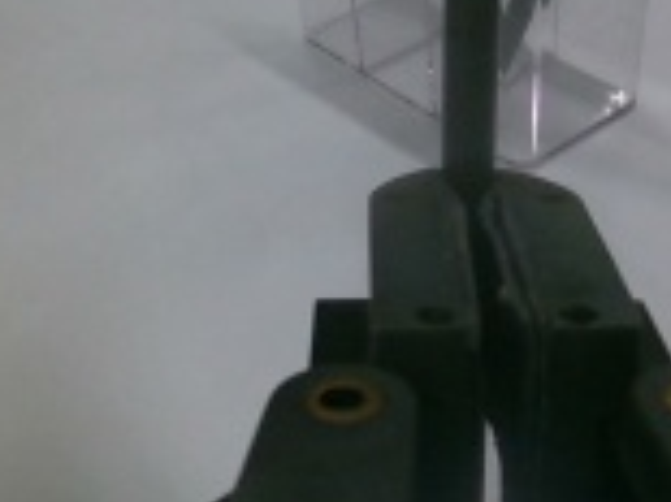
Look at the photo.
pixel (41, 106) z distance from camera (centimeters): 35.8
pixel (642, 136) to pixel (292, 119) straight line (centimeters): 12.0
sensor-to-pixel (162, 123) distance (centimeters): 34.0
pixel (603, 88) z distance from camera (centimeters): 29.5
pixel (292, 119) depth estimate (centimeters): 33.1
